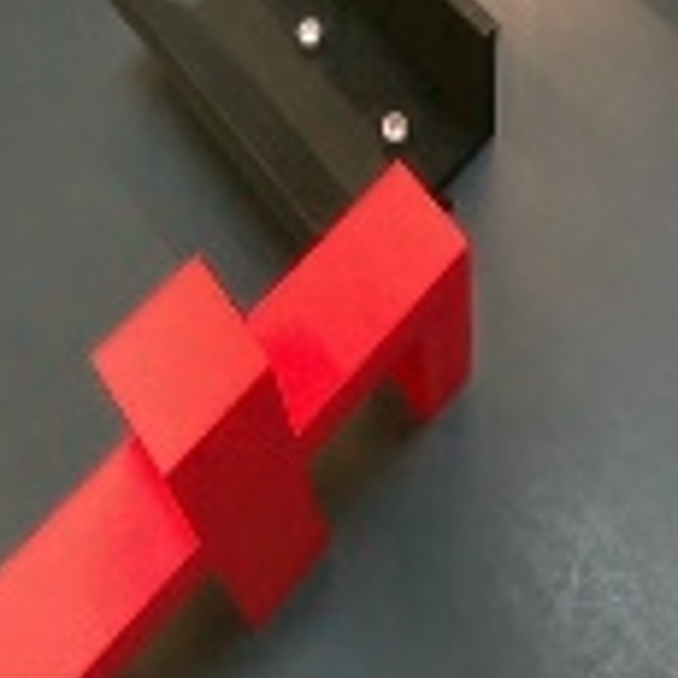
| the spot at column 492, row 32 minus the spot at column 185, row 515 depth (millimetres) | 81 |
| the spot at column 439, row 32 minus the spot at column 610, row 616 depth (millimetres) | 45 |
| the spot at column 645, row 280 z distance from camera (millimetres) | 321 |
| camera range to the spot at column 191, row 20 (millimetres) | 369 |
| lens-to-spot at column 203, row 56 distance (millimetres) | 350 |
